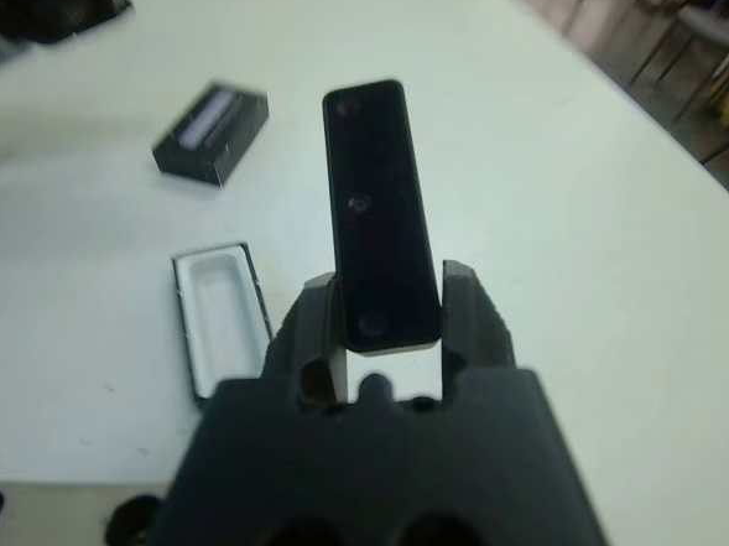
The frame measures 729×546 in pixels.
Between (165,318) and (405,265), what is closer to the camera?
(405,265)

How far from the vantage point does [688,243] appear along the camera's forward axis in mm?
371

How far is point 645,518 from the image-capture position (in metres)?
0.213

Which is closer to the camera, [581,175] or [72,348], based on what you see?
[72,348]

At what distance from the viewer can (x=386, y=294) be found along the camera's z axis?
110 mm

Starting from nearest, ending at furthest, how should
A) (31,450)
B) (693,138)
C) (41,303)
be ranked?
(31,450) < (41,303) < (693,138)

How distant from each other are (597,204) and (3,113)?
58.0 cm

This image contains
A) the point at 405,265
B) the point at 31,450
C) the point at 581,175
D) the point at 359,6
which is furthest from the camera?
the point at 359,6

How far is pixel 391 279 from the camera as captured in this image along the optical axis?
11.1 cm

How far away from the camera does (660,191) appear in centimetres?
41.9

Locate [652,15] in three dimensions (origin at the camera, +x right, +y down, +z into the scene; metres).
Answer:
(2.563, -2.298, 3.144)

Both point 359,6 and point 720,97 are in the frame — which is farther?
point 720,97

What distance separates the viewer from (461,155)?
406 mm

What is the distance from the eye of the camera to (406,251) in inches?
4.42

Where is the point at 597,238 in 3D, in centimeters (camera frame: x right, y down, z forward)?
(23.4, -3.5, 35.8)

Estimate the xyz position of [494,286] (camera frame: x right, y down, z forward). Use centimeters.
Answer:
(11.0, 1.2, 30.5)

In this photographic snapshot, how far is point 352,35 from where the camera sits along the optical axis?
0.526 m

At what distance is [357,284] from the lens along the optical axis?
0.111 metres

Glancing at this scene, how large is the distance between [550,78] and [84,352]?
0.656 meters

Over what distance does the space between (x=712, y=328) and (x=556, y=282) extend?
14.9 centimetres

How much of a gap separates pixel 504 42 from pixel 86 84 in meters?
0.584

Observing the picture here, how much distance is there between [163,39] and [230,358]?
0.409 meters

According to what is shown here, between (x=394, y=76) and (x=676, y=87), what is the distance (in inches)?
111.46
